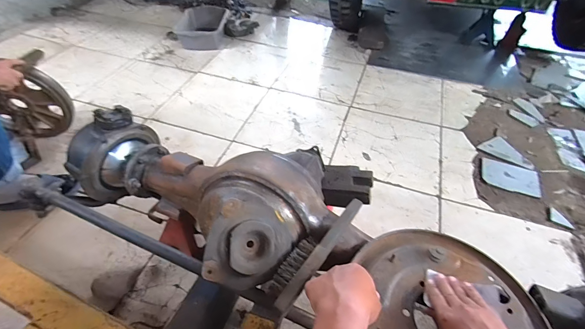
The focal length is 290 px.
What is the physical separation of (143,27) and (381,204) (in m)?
1.73

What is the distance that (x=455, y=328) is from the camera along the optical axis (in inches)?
14.54

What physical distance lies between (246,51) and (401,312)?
1518 mm

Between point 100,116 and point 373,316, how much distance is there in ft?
2.07

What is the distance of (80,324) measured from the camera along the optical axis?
60.0 centimetres

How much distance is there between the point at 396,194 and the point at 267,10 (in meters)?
1.53

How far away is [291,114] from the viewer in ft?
4.21

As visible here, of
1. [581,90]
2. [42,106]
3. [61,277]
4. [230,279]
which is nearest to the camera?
[230,279]

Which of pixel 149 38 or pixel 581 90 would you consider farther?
pixel 149 38

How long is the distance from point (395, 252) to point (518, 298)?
193mm

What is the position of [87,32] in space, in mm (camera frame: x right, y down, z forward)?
(-1194, -772, 1729)

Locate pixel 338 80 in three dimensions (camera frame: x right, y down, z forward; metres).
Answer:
(0.231, -0.423, 1.470)

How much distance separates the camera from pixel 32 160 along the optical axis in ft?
3.48

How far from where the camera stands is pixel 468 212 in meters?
0.97

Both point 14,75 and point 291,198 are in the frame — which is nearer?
point 291,198

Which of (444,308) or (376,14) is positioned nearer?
(444,308)

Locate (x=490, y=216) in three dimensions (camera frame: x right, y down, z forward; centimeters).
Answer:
(64.8, 16.8, 95.2)

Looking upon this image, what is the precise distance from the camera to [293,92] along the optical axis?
4.628 feet

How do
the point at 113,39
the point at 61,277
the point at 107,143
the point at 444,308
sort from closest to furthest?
the point at 444,308, the point at 107,143, the point at 61,277, the point at 113,39

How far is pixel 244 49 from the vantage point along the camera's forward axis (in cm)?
164.5

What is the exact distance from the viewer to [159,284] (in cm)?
81.4

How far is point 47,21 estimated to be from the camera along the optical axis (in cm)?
177.8

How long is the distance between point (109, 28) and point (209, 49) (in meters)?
0.68
